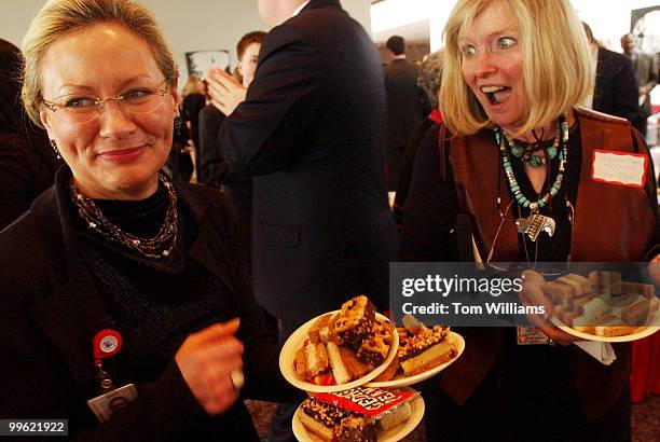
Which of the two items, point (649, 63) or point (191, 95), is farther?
point (191, 95)

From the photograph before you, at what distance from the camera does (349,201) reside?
164cm

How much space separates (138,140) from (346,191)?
2.96ft

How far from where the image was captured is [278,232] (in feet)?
5.34

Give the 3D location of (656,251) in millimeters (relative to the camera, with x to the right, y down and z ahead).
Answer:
(617, 58, 1029)

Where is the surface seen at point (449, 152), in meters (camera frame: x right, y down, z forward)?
(0.24, -0.14, 1.09)

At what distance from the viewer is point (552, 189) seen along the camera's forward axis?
102 cm

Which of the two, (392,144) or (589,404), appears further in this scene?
(392,144)

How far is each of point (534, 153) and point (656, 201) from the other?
0.81 feet

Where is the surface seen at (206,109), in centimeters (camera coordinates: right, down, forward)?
(-54, -49, 239)

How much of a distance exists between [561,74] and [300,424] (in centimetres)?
76

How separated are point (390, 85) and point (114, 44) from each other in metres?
2.92

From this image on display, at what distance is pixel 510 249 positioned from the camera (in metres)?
1.01

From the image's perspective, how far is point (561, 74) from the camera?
100 cm

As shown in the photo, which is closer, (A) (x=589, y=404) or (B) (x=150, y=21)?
(B) (x=150, y=21)

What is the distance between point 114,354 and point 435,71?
1151 millimetres

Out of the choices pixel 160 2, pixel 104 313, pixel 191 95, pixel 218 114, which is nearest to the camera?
pixel 104 313

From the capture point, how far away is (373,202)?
1706 mm

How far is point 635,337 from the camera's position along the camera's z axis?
0.86 m

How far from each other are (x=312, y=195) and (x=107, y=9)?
0.90 m

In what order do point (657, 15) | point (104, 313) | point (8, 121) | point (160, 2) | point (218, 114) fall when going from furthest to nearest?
point (218, 114), point (160, 2), point (8, 121), point (657, 15), point (104, 313)

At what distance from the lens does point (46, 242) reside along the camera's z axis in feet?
2.41

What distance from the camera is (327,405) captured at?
81 cm
